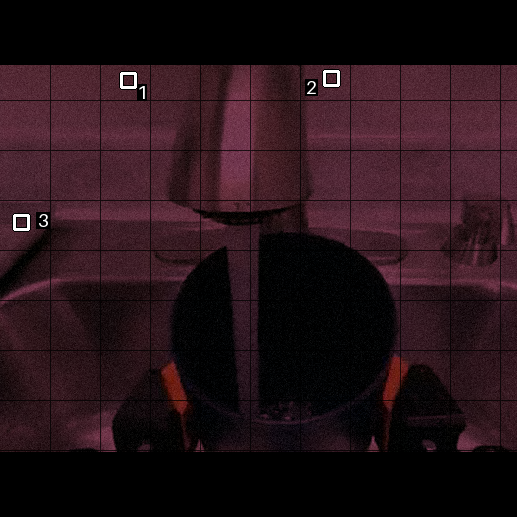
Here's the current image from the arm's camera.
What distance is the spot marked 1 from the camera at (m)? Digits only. 0.421
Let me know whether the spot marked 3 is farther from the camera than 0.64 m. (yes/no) No.
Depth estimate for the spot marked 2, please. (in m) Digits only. 0.404
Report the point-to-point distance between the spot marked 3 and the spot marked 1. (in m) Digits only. 0.202
